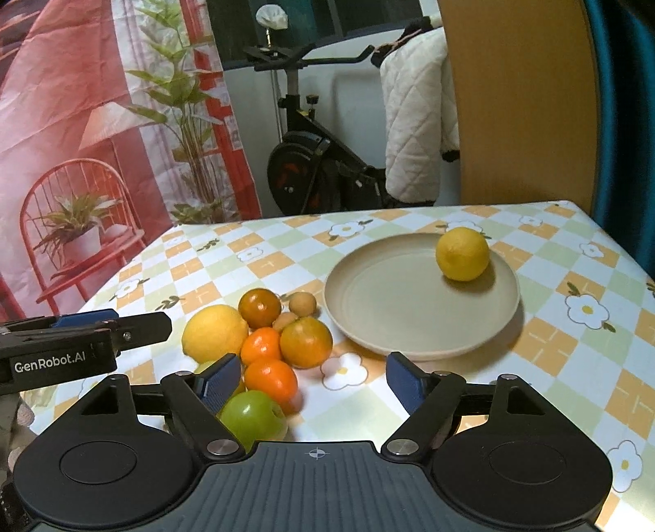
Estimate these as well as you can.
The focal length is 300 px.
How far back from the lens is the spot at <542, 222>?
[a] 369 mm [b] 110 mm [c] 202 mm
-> [a] 369 mm
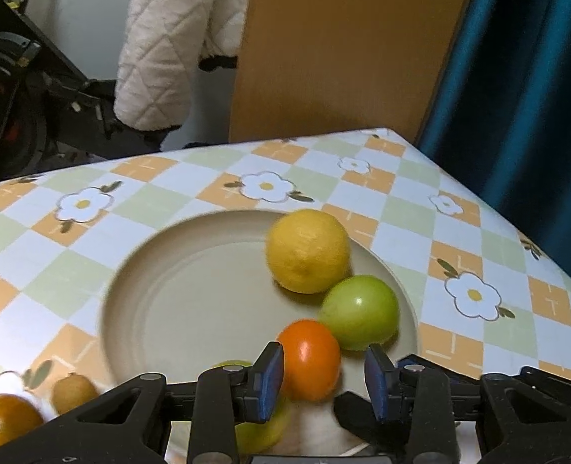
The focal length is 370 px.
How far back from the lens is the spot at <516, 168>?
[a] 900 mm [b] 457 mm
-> [b] 457 mm
